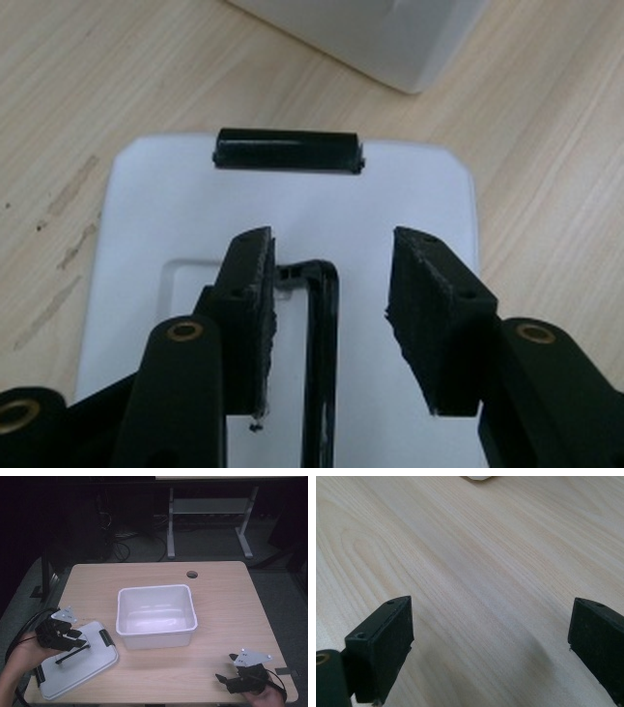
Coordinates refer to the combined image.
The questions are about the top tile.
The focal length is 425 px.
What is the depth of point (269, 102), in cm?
23.6
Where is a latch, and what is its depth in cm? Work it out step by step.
Location: (289, 151)
Opposite edges: (215, 147), (361, 153)
Size in pixels = √((361 − 215)² + (153 − 147)²) = 146 px
True size ≈ 6.9 cm
Depth = focal length × true size ÷ size in pixels = 425 × 6.9 ÷ 146 = 20.1 cm
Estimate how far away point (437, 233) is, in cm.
19.3
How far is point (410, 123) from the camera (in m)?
0.231
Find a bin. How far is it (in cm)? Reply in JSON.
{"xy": [389, 38], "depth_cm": 19.4}
